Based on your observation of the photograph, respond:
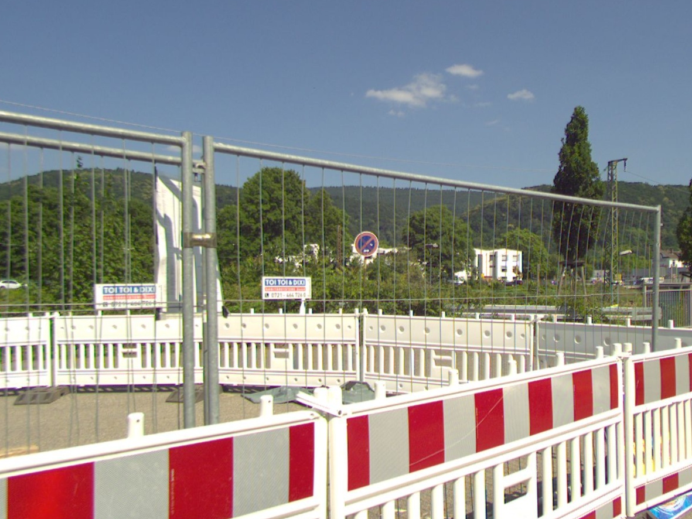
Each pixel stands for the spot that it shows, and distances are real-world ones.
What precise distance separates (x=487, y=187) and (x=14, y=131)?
2.16 metres

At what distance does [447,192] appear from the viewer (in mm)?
2926

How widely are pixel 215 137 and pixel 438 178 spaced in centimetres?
114

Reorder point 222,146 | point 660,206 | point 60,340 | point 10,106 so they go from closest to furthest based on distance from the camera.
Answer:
point 10,106
point 222,146
point 660,206
point 60,340

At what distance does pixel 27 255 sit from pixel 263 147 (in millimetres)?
14036

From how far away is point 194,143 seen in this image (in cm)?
229

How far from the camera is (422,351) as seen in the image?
698 cm

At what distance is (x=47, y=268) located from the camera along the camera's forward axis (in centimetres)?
1473

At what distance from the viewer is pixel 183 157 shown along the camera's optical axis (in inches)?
96.4

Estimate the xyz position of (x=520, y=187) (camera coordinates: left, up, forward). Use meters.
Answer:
(-1.00, 0.40, 3.28)

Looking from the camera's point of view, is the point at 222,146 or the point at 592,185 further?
the point at 592,185

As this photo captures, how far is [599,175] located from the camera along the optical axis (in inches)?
625

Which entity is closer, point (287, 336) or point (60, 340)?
point (287, 336)

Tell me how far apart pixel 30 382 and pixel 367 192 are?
7.26 m

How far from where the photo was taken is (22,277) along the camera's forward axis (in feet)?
47.8

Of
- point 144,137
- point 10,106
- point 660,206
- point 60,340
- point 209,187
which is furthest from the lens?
point 60,340

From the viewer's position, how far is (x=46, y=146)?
2192mm

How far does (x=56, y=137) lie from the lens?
7.14 feet

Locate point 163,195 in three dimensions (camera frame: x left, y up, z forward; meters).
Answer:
(0.73, 0.25, 2.41)

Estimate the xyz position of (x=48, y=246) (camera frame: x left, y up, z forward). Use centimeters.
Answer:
(697, 27, 1419)

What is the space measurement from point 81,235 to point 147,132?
13.8 metres

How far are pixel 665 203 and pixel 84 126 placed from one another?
12.5ft

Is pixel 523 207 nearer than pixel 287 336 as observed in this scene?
Yes
